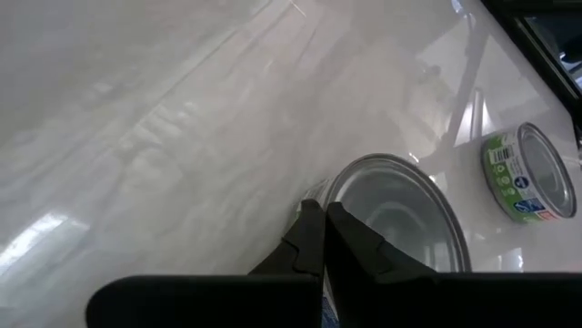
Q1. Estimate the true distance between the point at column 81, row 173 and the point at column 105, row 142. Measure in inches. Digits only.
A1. 0.4

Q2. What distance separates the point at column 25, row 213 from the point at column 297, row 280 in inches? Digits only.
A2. 2.9

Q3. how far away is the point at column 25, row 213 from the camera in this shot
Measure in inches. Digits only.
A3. 2.8

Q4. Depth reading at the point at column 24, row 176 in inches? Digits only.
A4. 2.8

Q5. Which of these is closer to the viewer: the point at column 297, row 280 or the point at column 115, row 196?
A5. point at column 297, row 280

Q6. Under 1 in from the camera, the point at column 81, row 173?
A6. No

